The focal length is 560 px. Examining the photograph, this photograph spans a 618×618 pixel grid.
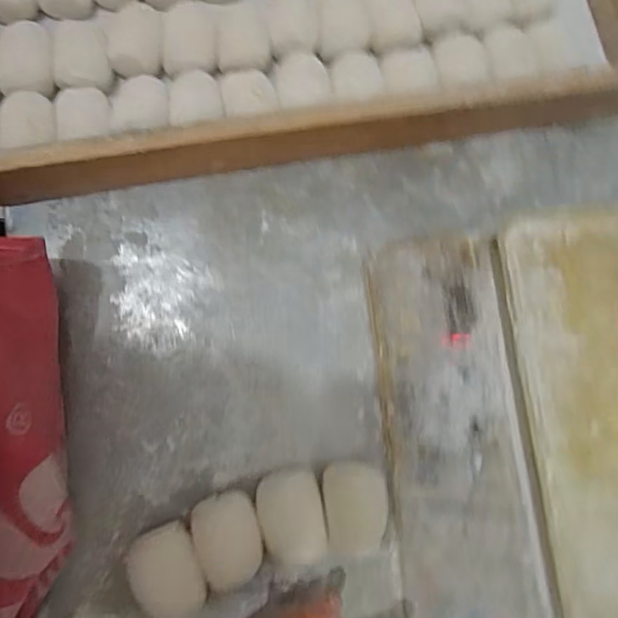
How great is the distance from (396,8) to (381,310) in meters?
0.281

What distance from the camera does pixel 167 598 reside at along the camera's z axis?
421mm

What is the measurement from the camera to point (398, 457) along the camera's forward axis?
0.475 m

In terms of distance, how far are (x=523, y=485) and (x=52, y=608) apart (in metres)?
0.358

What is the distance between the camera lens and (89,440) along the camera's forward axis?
0.447 metres

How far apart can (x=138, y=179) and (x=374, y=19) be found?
26.3cm

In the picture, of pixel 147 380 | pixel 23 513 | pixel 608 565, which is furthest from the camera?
pixel 147 380

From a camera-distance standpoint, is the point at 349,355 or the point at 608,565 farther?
the point at 349,355

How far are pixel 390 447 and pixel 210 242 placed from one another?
0.229 metres

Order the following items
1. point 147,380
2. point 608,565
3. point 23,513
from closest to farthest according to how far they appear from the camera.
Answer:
point 23,513
point 608,565
point 147,380

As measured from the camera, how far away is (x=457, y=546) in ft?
1.457

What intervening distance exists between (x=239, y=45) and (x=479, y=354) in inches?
12.94

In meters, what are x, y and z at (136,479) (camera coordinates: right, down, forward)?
(-0.140, 0.134, 0.449)

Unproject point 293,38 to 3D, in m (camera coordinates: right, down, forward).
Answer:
(-0.016, -0.243, 0.485)

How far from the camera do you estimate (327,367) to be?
0.490 metres

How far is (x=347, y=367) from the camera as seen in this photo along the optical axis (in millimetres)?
492

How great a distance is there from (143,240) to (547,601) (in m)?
0.397

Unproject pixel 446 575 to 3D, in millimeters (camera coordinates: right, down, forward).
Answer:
(97, 194, 448)

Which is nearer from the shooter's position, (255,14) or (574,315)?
(574,315)

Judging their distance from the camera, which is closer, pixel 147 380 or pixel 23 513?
pixel 23 513

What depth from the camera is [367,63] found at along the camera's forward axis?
1.645 feet

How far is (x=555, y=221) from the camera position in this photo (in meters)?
0.438

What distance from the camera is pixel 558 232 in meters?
0.436
